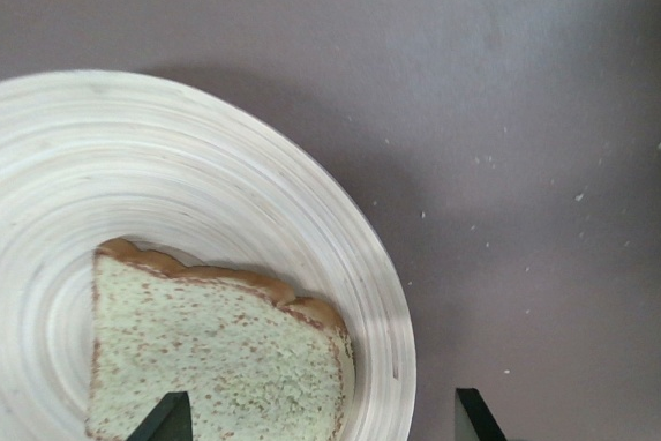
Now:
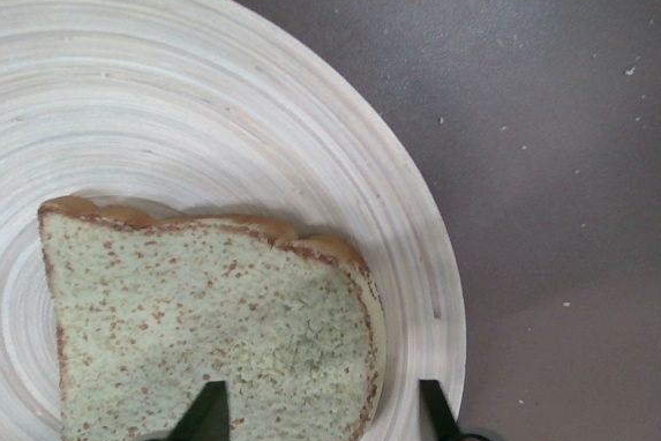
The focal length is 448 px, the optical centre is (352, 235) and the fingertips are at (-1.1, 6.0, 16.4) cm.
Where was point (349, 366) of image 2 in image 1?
[321, 406]
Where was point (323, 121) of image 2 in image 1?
[326, 219]
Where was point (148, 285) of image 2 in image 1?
[172, 320]
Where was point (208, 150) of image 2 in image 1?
[233, 221]
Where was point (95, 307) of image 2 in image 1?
[127, 331]
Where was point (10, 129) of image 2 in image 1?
[80, 184]
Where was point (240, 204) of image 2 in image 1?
[252, 265]
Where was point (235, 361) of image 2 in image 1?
[233, 388]
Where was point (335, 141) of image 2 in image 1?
[333, 234]
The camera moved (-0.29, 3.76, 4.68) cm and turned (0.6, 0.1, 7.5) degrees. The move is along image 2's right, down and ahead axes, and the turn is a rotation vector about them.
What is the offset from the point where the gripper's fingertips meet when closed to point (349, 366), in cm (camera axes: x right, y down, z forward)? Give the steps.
In image 1: (321, 406)
Lens distortion: small
With the camera's turn undone = (321, 406) rotated by (-0.6, -0.1, -7.5) degrees = (343, 414)
Shift in y = 414 − 366 = 48 px
Pixels from centre = 414 − 235 = 179 px
Depth = (focal length × move down − pixels from centre × move ahead) ÷ shift = (448 × 3.76 − 179 × 4.68) ÷ 48 = (1684.48 − 837.72) ÷ 48 = 846.76 ÷ 48 = 17.6 cm
Right of the camera = (x − centre x) × depth ÷ focal length = (349 − 352) × 17.6 ÷ 448 = -0.1 cm
Down from the camera = (y − centre y) × depth ÷ focal length = (366 − 235) × 17.6 ÷ 448 = 5.1 cm
Offset = (right, down, depth) − fingertips = (-0.1, 5.1, 17.6) − (-1.1, 6.0, 16.4) = (1.0, -0.9, 1.2) cm
If I closed now, would that point be between the fingertips? maybe
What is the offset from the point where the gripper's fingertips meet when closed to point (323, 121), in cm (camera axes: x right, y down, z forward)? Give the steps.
In image 1: (326, 219)
Lens distortion: small
With the camera's turn undone = (326, 219) rotated by (-0.6, -0.1, -7.5) degrees = (324, 227)
Shift in y = 227 − 121 = 106 px
Pixels from centre = 227 − 235 = -8 px
Depth = (focal length × move down − pixels from centre × move ahead) ÷ shift = (448 × 3.76 − (-8) × 4.68) ÷ 106 = (1684.48 − (-37.44)) ÷ 106 = 1721.92 ÷ 106 = 16.2 cm
Right of the camera = (x − centre x) × depth ÷ focal length = (323 − 352) × 16.2 ÷ 448 = -1.0 cm
Down from the camera = (y − centre y) × depth ÷ focal length = (121 − 235) × 16.2 ÷ 448 = -4.1 cm
Offset = (right, down, depth) − fingertips = (-1.0, -4.1, 16.2) − (-1.1, 6.0, 16.4) = (0.1, -10.1, -0.2) cm
If I closed now, would that point be between the fingertips? no
